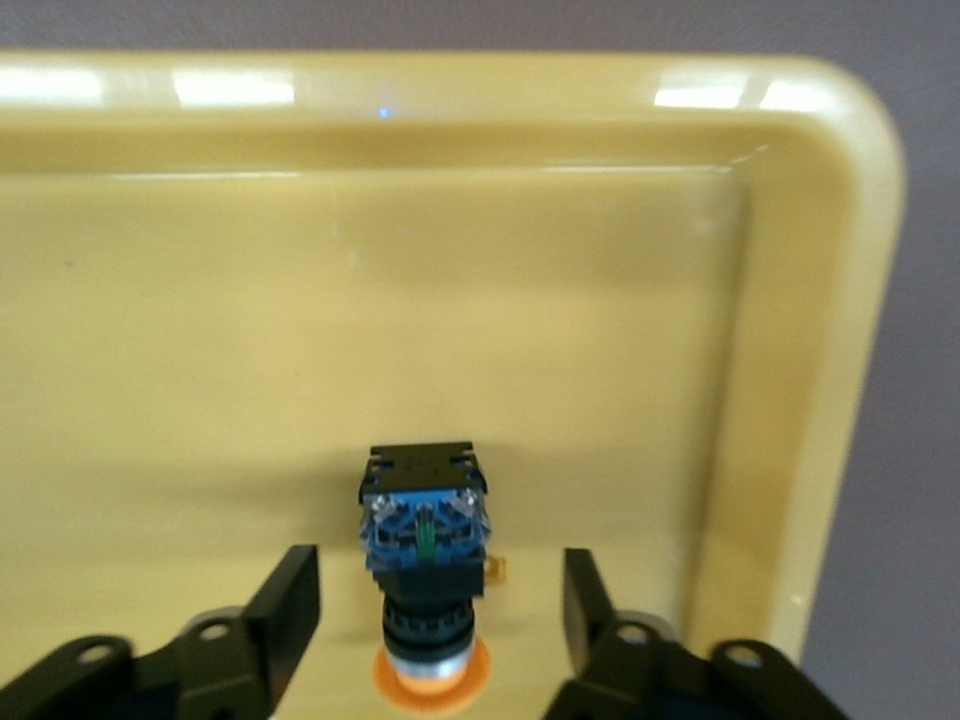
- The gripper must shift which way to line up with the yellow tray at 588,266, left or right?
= right
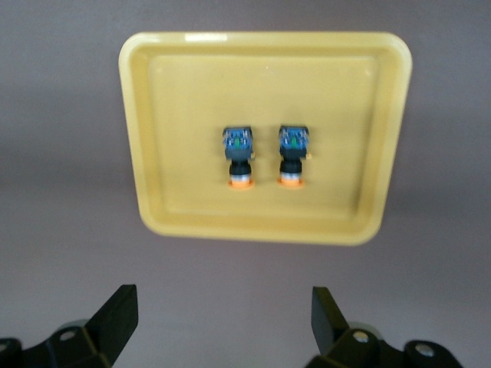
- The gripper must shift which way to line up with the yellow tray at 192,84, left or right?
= left
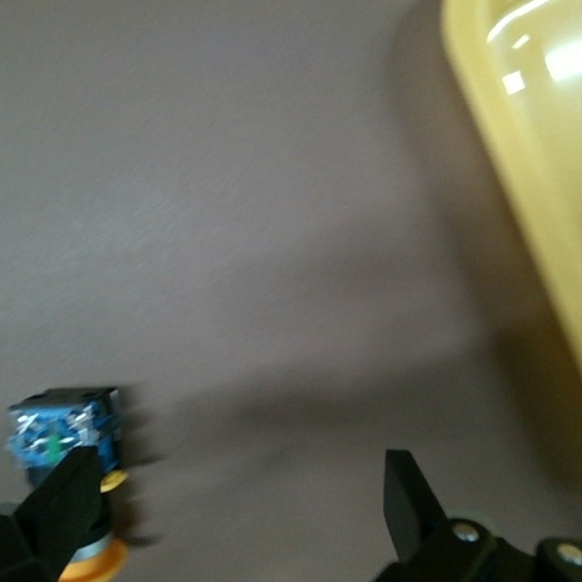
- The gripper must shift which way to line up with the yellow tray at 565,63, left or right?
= right
